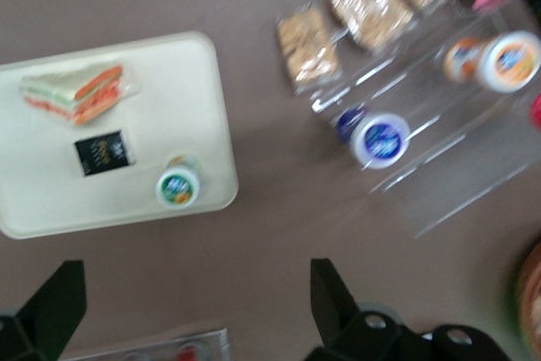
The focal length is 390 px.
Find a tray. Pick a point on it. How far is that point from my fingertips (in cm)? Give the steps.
Where the fingertips would meet: pixel (201, 263), depth ≈ 15.5 cm
Tray: pixel (39, 192), depth ≈ 59.8 cm
Forward = object depth - fingertip depth = 59.8 - 15.5 = 44.3 cm
Right of the fingertips ≈ -28.0 cm
Down from the fingertips ≈ 4.3 cm
Straight-line distance = √(forward² + right² + down²) = √(44.3² + (-28.0)² + 4.3²) = 52.6 cm
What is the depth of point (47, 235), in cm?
61.4
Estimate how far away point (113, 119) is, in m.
0.576
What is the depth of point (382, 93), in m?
0.569
